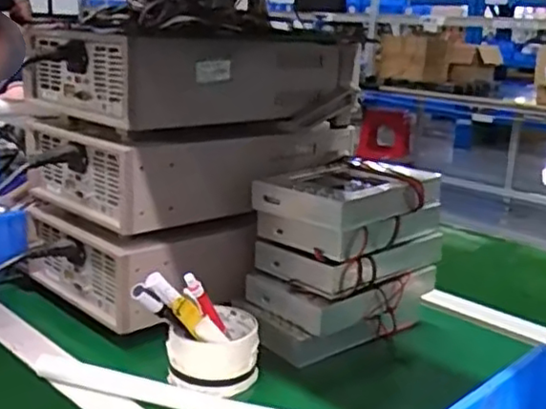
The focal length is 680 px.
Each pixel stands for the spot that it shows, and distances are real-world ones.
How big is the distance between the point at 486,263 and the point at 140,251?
61.2 centimetres

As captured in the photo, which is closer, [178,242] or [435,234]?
[178,242]

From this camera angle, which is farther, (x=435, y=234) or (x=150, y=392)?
(x=435, y=234)

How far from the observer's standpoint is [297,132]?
83.7cm

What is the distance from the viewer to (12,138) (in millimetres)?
1600

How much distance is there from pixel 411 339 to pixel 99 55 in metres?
0.471

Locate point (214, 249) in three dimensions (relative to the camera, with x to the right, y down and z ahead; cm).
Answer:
(-6.6, 5.0, 76.3)

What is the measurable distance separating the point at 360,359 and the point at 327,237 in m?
0.162

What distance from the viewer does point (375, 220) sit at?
0.723 m

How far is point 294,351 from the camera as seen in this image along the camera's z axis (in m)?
0.706

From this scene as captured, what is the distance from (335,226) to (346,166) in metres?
0.190

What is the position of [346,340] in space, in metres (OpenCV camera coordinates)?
(0.080, 0.149, 0.739)

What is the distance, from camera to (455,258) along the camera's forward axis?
3.648 feet

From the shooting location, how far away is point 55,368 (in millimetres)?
662

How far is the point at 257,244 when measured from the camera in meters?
0.770

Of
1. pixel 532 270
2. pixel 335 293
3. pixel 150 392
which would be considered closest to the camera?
pixel 150 392

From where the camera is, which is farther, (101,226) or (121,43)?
(101,226)

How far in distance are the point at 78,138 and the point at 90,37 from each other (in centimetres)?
11.6

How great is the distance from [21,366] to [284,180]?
12.96 inches

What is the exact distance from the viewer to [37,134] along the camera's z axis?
800mm

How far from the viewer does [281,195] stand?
0.728 meters

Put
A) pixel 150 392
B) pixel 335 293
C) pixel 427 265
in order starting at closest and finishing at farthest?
pixel 150 392
pixel 335 293
pixel 427 265

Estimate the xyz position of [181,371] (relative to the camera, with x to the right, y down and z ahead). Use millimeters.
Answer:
(-86, 158, 648)
